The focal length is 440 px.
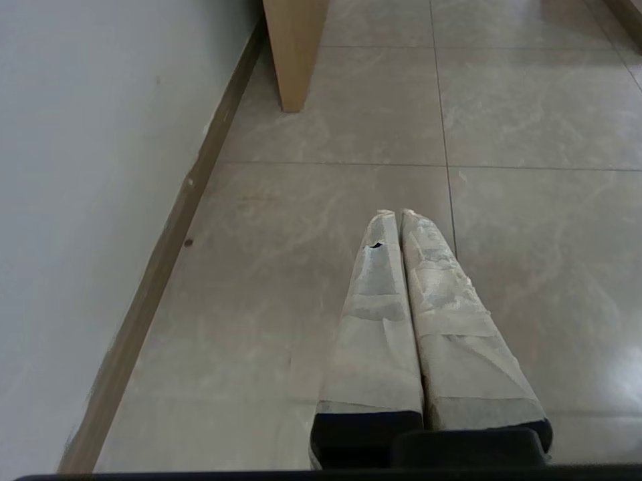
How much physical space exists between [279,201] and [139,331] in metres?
0.416

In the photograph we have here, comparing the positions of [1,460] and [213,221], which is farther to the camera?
[213,221]

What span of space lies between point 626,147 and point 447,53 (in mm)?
651

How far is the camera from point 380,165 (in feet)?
3.642

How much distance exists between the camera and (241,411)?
741 millimetres

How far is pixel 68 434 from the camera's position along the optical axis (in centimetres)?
67.8

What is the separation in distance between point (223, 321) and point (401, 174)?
1.808 ft

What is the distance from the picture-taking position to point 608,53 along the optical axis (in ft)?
4.526

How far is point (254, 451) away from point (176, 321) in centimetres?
30.1

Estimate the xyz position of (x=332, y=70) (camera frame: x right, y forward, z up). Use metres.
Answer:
(0.040, 1.425, 0.551)

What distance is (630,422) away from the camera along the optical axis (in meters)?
0.661

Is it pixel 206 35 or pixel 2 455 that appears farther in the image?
pixel 206 35

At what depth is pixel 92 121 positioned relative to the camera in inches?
28.03

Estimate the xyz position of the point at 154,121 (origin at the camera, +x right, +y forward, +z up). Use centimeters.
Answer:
(-32.6, 89.2, 23.4)

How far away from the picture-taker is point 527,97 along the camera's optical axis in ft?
4.101

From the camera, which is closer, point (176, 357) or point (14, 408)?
point (14, 408)

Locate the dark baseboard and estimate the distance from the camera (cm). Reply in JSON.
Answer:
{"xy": [150, 301], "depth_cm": 87.1}

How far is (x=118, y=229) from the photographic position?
787 millimetres
